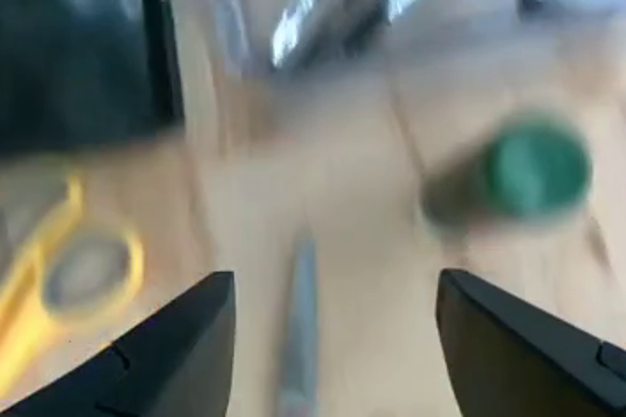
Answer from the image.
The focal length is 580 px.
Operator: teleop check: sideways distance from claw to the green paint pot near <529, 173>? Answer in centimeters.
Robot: 5.9 centimeters to the right
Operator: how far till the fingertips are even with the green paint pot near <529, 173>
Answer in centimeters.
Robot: 6.7 centimeters
